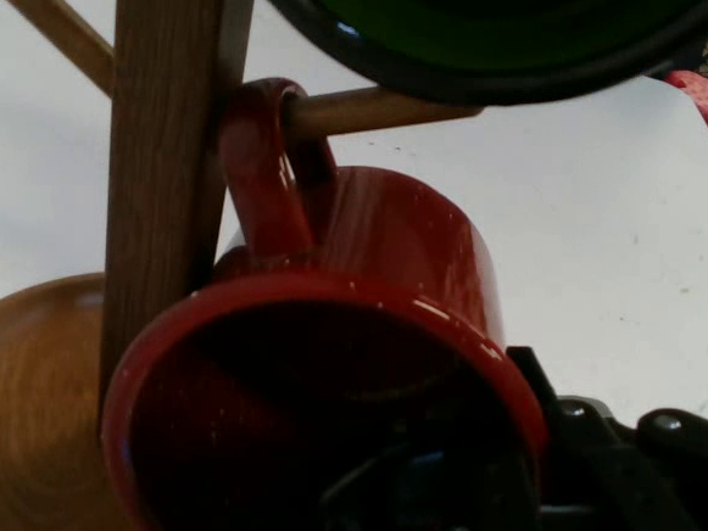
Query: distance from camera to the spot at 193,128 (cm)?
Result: 16.7 centimetres
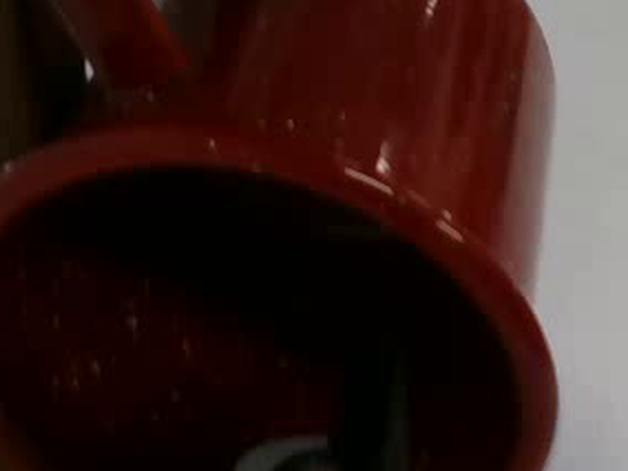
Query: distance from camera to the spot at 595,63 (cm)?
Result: 40.7 centimetres
